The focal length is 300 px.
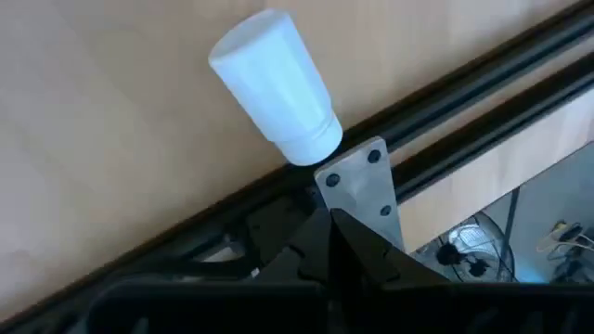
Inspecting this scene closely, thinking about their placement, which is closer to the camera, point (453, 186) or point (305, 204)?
point (305, 204)

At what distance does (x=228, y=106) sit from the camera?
16.6cm

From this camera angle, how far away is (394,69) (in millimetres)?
196

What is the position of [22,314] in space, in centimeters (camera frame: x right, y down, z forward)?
(-16.4, 8.7, 17.8)

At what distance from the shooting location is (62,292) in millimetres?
181

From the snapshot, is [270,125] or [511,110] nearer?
[270,125]

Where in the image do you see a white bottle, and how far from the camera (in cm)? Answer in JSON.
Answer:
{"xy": [274, 88], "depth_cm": 13.4}

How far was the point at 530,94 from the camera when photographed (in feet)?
0.793

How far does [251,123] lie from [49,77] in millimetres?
94

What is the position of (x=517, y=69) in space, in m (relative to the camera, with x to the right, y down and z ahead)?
(0.155, -0.070, 0.210)

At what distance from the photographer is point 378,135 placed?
190 mm

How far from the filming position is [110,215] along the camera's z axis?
0.172m

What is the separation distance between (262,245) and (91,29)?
0.410 feet

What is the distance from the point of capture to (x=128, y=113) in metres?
0.148

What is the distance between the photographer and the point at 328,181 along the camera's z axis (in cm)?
18.5

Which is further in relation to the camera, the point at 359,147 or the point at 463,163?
the point at 463,163

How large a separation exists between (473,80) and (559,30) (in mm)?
81

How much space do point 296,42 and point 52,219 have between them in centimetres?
15.9
